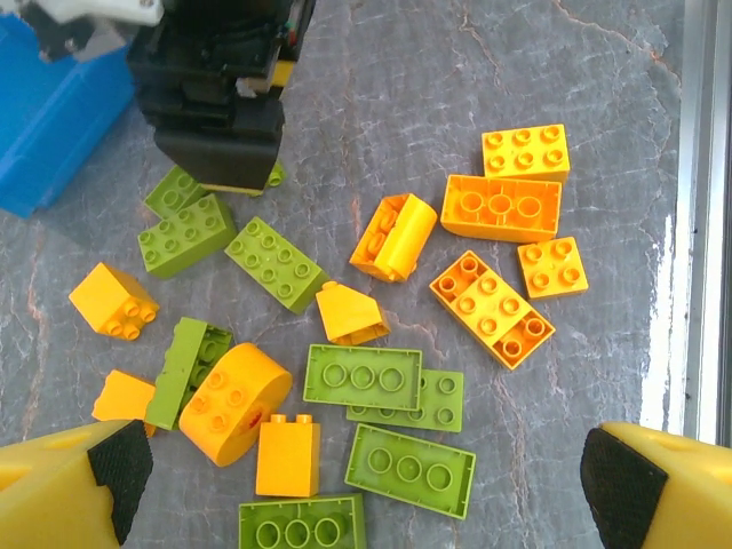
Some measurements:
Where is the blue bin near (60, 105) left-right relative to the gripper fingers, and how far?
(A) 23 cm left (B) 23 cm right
A
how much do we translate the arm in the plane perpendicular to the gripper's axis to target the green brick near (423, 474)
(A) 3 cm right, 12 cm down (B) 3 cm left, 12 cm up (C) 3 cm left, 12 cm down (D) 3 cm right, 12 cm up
A
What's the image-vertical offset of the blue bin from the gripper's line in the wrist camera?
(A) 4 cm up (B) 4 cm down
A
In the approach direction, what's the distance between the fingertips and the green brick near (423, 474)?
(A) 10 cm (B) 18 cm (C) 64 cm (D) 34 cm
A
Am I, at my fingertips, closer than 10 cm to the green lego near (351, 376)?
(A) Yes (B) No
B
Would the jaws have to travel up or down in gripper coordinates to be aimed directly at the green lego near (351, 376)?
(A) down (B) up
A
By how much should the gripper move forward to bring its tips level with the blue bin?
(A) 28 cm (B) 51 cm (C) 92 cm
A
